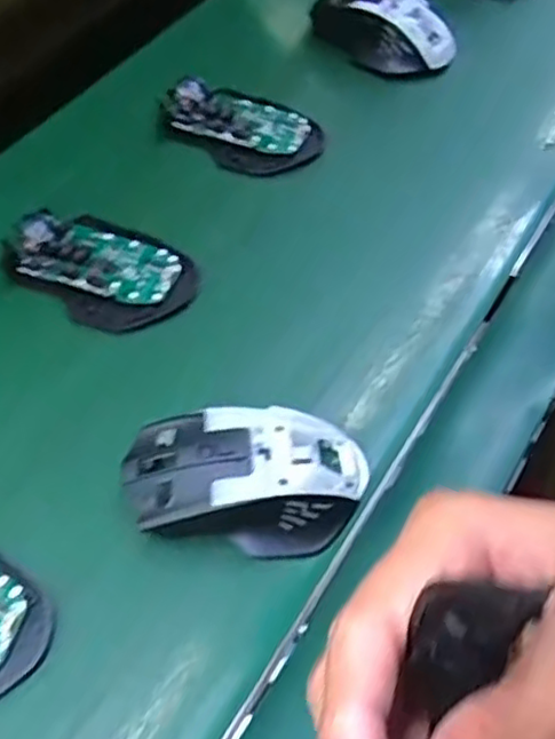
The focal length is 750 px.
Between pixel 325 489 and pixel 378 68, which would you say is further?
pixel 378 68

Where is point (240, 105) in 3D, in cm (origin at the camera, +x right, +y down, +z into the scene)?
(-2.7, -18.9, 53.7)

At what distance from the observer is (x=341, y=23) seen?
1.903 feet

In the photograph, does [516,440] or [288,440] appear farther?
[516,440]

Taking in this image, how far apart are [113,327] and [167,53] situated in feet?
1.119

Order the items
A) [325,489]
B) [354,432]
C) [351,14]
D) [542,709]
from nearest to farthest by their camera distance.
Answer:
[542,709]
[325,489]
[354,432]
[351,14]

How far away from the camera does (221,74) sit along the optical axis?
27.08 inches

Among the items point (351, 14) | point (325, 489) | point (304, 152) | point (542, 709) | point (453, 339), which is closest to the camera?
point (542, 709)

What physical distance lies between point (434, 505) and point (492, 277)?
28.4 centimetres

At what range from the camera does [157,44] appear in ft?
2.146

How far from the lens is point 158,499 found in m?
0.344

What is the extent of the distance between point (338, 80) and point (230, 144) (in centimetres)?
12.5

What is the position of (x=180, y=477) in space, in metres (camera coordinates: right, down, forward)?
(-0.045, 0.050, 0.341)

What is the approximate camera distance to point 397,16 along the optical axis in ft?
1.830

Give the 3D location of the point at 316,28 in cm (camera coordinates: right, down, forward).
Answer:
(3.1, -27.2, 59.9)

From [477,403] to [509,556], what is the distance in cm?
21.9

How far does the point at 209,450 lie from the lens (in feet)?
1.122

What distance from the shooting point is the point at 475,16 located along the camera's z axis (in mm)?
609

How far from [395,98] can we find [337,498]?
35.9 cm

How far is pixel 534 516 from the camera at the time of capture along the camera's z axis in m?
0.209

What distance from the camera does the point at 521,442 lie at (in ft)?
1.285

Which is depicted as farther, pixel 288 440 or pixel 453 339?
pixel 453 339

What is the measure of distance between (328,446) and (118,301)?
5.93 inches
